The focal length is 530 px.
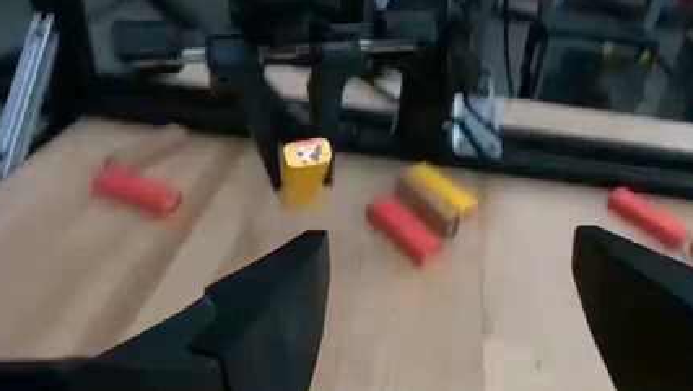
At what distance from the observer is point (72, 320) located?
36.4 cm

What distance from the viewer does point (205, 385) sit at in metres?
0.06

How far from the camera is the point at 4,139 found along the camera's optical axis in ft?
1.63

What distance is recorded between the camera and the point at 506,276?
411 mm

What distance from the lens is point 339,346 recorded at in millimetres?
354

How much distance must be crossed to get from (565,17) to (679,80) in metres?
0.61

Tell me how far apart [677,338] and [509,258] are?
37.2cm

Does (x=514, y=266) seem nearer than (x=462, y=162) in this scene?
Yes

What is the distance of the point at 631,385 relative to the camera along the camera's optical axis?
0.08m

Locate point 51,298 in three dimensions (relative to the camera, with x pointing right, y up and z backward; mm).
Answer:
(-196, -68, -379)

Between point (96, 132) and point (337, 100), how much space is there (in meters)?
0.34

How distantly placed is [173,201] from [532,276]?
11.83 inches

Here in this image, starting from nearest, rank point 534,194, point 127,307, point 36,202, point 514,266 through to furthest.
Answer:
point 127,307
point 514,266
point 36,202
point 534,194

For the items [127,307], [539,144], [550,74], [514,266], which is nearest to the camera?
[127,307]

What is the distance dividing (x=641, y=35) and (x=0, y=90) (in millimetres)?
2203

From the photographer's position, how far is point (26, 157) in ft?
1.68

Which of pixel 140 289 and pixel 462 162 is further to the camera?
pixel 462 162

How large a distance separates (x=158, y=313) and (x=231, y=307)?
32.4cm

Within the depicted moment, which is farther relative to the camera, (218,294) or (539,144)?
(539,144)

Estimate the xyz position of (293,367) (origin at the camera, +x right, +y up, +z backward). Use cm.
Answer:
(-0.8, -2.6, -8.4)

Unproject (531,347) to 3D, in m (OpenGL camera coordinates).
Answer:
(0.128, -0.104, -0.356)

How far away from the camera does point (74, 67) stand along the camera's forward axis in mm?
544

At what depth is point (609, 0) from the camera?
3.46 meters
